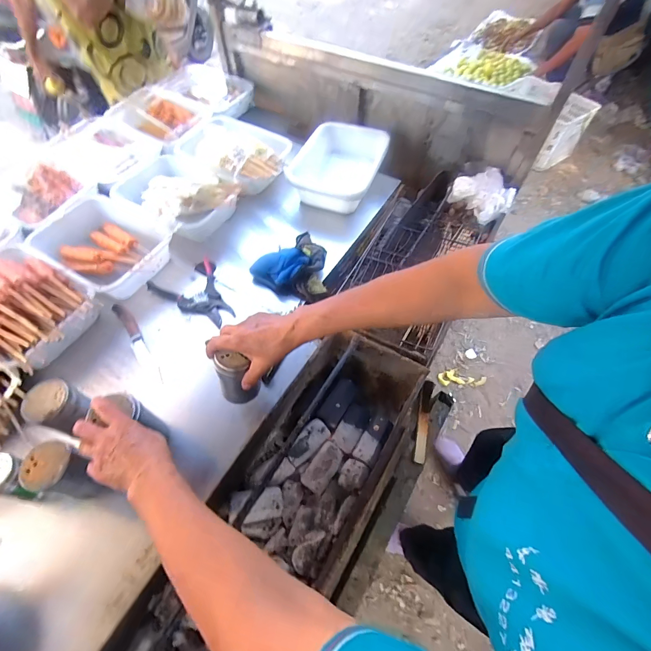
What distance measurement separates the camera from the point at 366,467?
57.5 centimetres

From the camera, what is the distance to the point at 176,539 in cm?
31.9

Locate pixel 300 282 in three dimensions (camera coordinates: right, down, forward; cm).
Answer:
(-5.4, -9.2, 73.5)

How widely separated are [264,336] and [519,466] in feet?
1.057

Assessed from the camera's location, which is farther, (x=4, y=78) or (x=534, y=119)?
(x=4, y=78)

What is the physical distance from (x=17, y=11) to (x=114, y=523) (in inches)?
70.82

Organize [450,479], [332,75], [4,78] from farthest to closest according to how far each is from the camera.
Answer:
[4,78] → [450,479] → [332,75]

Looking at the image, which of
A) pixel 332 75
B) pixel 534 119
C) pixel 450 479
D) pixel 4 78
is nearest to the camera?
pixel 534 119

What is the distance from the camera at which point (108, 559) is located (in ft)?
1.673

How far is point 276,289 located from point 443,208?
0.505 metres

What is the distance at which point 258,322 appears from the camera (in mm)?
494

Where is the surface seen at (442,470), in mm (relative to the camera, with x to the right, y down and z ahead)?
(432, 531, 1266)

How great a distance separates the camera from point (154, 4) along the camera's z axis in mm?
939

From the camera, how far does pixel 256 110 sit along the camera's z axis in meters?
1.077

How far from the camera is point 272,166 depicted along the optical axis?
84.0cm

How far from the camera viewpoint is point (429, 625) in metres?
1.028

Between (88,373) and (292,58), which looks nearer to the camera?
(88,373)

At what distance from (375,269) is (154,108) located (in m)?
0.815

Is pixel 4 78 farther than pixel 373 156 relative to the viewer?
Yes

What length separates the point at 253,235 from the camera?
95.1cm

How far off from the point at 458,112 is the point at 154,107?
831mm

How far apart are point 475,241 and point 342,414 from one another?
0.562 m

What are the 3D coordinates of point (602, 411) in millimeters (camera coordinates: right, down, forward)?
(174, 54, 217)
